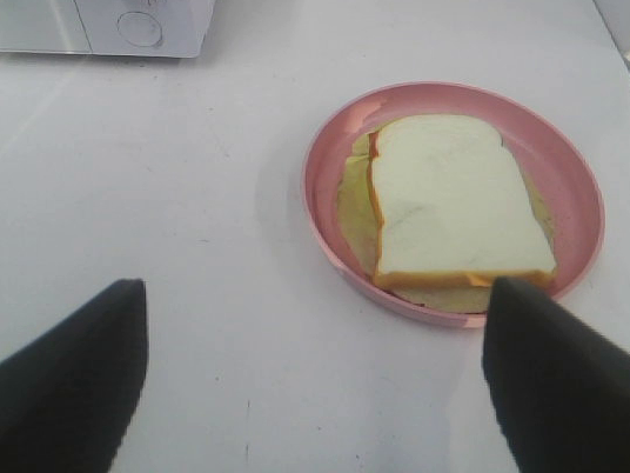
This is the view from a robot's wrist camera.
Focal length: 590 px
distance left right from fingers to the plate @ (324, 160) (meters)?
right 0.011 m
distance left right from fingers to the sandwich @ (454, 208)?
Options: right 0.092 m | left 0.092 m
right 0.092 m
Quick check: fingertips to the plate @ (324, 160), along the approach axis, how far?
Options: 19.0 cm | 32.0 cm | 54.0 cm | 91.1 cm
32.0 cm
